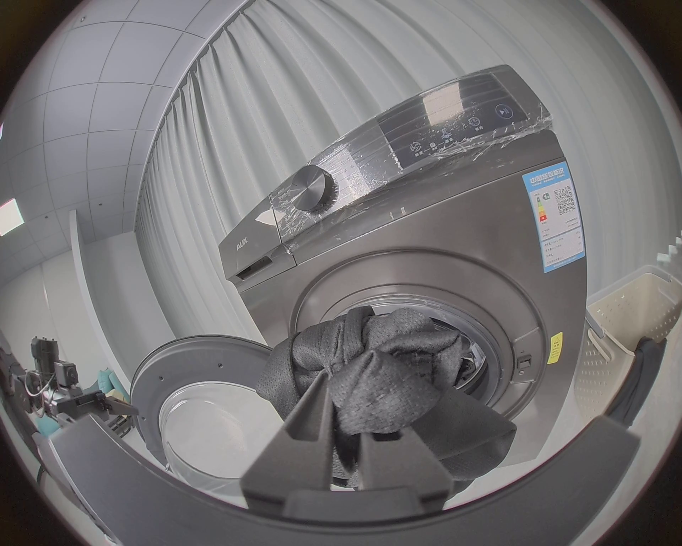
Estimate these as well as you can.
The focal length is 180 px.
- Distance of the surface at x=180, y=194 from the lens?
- 48.9 in
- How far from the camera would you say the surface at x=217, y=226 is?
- 43.1 in
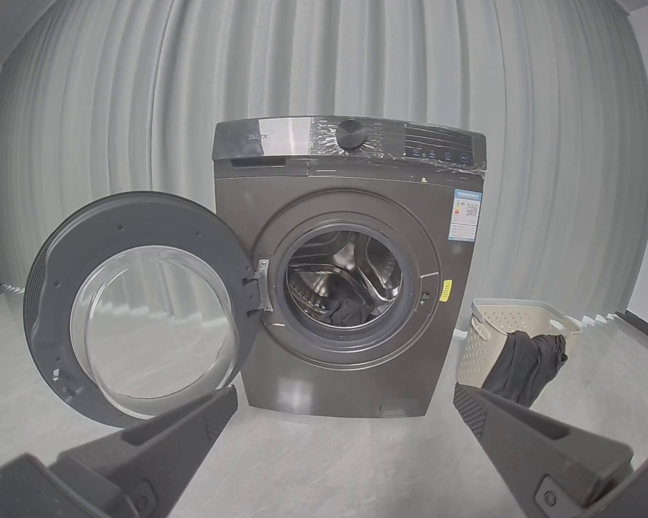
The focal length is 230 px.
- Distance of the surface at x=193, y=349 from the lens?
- 16.2 in
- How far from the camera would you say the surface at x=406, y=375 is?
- 22.6 in
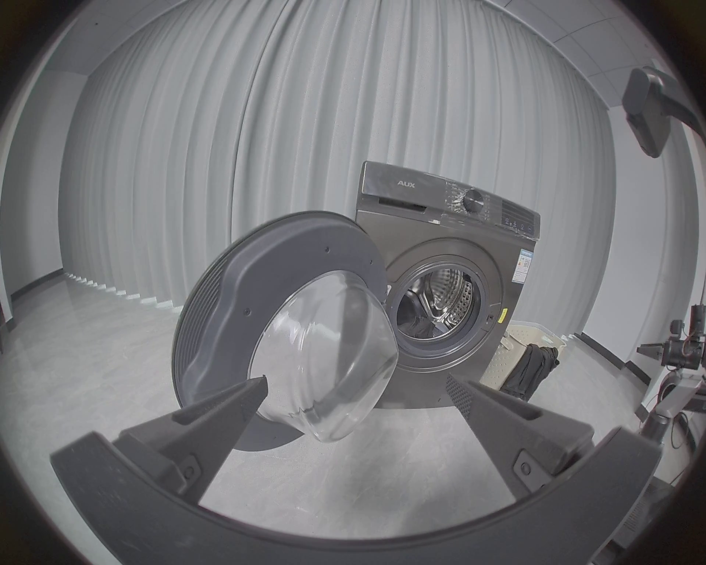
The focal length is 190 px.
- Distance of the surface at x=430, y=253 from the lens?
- 19.5 in
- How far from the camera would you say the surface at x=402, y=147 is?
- 33.4 in
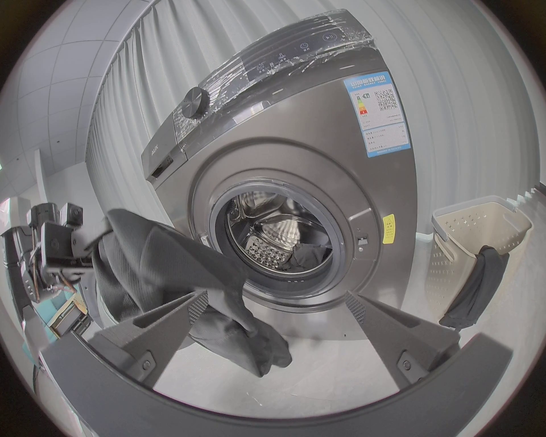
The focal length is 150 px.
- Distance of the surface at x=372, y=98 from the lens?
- 5.3 in
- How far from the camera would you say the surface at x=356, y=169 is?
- 7.3 in
